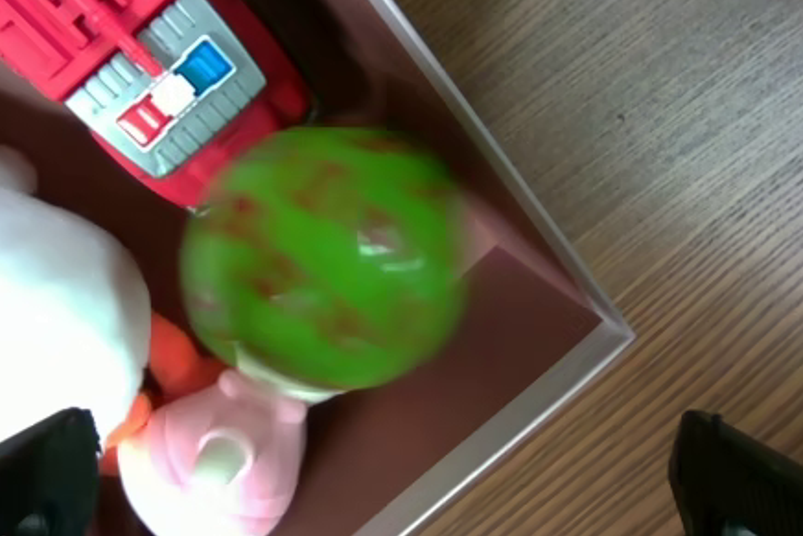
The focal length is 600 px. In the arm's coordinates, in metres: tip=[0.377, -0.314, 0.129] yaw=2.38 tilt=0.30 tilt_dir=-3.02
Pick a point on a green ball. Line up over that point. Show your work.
Green ball: at (323, 238)
Spot straight below the gripper: (345, 328)
Gap right in the image ≈ -0.004 m
Gap up in the image ≈ 0.022 m
Image right, in the arm's axes = (cos(yaw), sin(yaw)) = (cos(2.38), sin(2.38)) = (-0.724, 0.690)
Image up, in the arm's axes = (-sin(yaw), cos(yaw)) = (-0.690, -0.724)
Move = gap right · image right + gap up · image up = -0.004 · (-0.724, 0.690) + 0.022 · (-0.690, -0.724) = (-0.012, -0.019) m
Goal = tip + move = (0.377, -0.314) + (-0.012, -0.019) = (0.365, -0.333) m
Length of the move = √((-0.012)² + (-0.019)²) = 0.022 m
Already lined up (within 0.02 m)? 0.022 ≥ 0.02, so no
